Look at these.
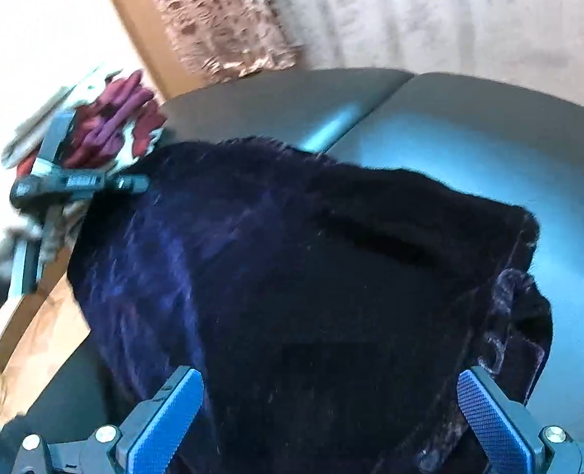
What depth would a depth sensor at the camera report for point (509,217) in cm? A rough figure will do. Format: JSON {"answer_cm": 17}
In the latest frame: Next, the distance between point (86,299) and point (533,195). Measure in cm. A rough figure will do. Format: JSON {"answer_cm": 45}
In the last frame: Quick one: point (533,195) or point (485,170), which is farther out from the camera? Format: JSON {"answer": "point (485,170)"}
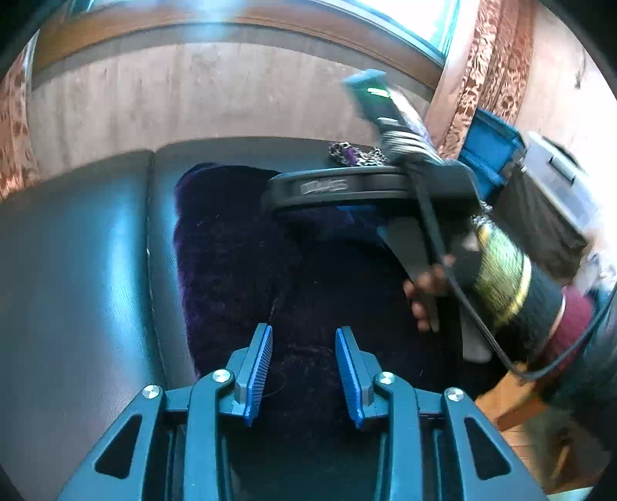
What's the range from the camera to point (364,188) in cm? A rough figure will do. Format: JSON {"answer_cm": 14}
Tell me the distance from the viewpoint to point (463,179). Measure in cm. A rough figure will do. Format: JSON {"answer_cm": 12}
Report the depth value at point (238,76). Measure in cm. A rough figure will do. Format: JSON {"answer_cm": 47}
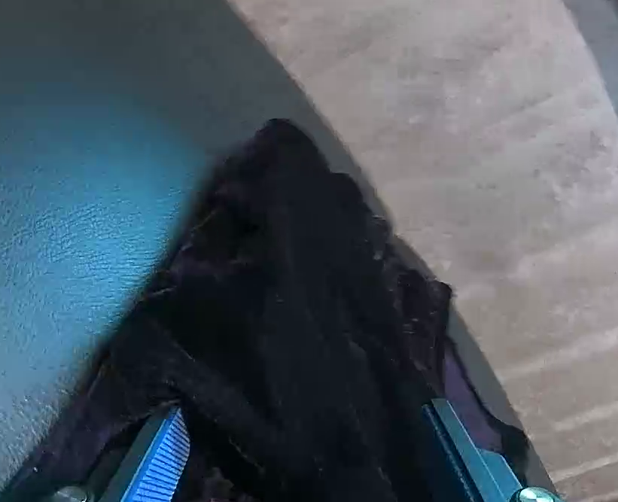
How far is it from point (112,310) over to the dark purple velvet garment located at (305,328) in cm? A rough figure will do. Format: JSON {"answer_cm": 7}
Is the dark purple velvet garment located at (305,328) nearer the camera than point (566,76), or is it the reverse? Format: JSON {"answer": "dark purple velvet garment located at (305,328)"}
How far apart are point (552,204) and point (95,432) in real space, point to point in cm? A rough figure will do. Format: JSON {"answer_cm": 53}
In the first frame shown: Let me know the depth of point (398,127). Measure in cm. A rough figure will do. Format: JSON {"answer_cm": 31}
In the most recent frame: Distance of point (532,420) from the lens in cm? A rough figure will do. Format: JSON {"answer_cm": 71}
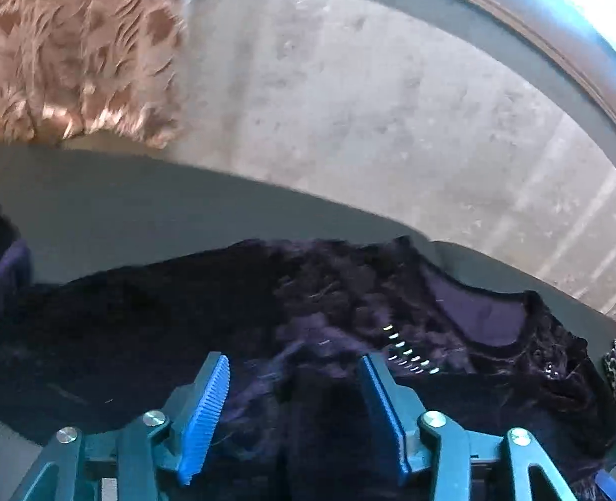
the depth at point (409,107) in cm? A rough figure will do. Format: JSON {"answer_cm": 41}
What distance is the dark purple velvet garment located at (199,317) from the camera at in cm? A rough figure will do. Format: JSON {"answer_cm": 18}
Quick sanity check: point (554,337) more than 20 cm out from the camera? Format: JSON {"answer": true}
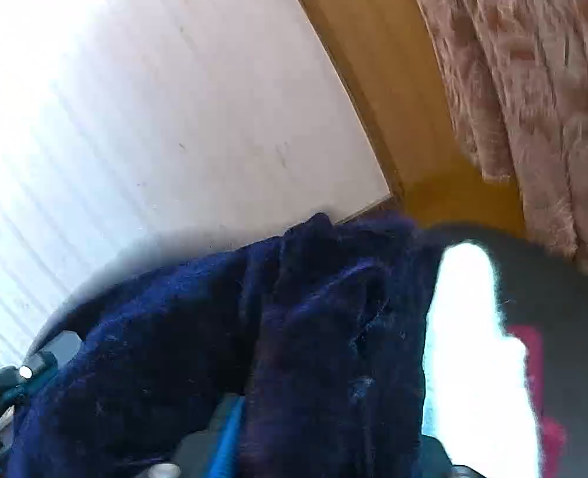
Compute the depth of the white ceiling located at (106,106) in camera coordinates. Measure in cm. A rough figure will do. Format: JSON {"answer_cm": 102}
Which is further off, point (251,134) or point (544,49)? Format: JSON {"answer": "point (251,134)"}
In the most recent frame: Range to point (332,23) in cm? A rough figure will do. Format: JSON {"answer_cm": 108}
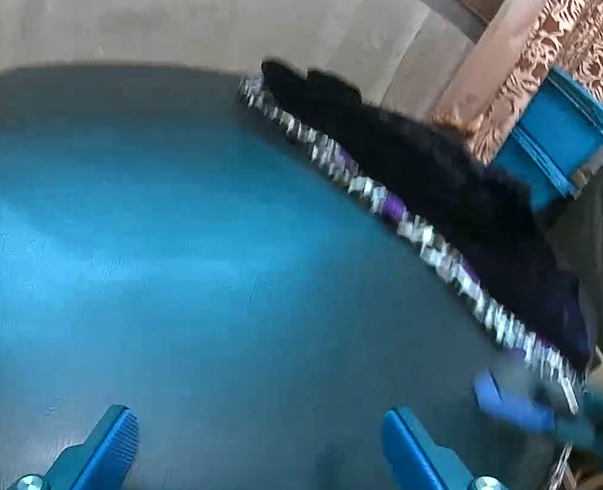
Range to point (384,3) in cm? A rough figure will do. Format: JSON {"answer_cm": 65}
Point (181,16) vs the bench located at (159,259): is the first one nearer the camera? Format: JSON {"answer": false}
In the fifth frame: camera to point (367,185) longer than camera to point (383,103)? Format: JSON {"answer": true}
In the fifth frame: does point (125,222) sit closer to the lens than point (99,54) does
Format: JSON {"answer": false}
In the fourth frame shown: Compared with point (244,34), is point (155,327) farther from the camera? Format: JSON {"answer": false}
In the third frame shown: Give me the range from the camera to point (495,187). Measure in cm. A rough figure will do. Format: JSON {"answer_cm": 51}
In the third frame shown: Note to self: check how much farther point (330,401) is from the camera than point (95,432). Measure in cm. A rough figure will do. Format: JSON {"answer_cm": 4}
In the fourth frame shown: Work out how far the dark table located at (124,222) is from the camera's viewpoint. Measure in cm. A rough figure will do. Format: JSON {"answer_cm": 23}
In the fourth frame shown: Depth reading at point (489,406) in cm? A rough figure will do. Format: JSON {"answer_cm": 17}
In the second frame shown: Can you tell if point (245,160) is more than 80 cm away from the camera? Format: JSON {"answer": false}
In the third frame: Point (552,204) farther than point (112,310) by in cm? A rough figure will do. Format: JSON {"answer_cm": 36}
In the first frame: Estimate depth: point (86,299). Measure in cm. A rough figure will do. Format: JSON {"answer_cm": 28}
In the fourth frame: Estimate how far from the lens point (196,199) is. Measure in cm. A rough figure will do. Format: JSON {"answer_cm": 28}
